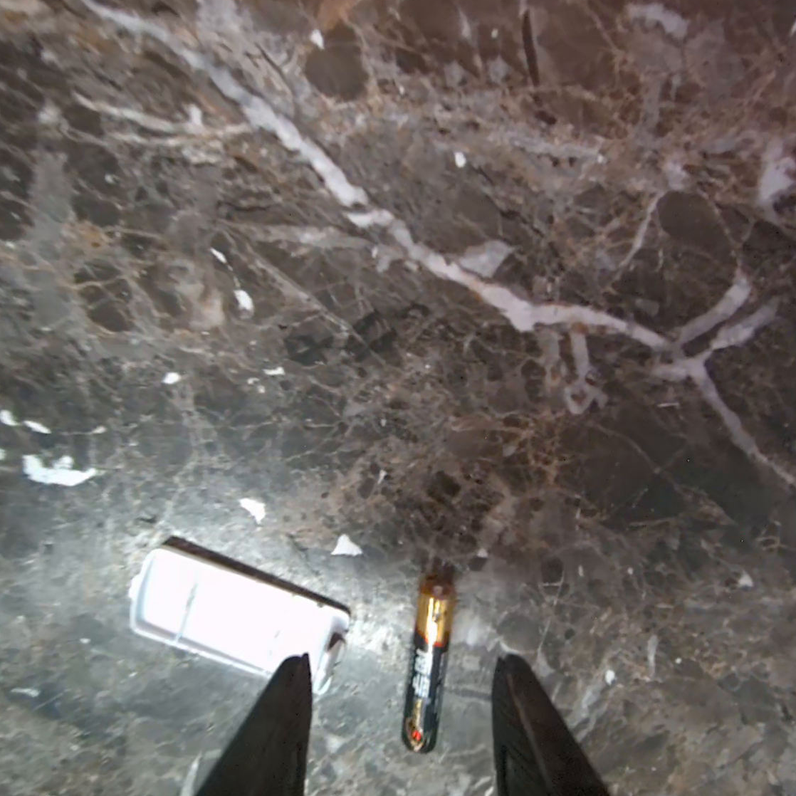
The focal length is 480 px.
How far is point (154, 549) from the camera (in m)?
0.136
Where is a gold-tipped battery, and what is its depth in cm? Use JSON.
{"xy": [434, 587], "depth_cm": 13.6}
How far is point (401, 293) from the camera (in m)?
0.129
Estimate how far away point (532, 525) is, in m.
0.134
